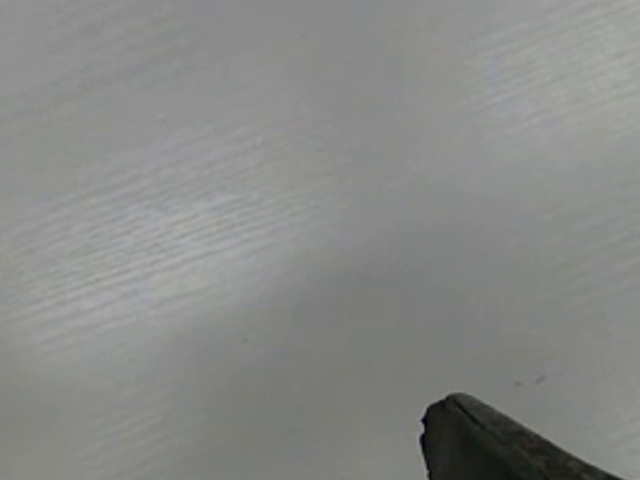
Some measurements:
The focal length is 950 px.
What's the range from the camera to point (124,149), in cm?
30.0 centimeters
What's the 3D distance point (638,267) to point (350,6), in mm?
120 millimeters
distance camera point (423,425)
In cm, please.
30.1 centimeters
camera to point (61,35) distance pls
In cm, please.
30.0 centimeters
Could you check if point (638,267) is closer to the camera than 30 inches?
yes
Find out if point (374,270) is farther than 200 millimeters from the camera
yes
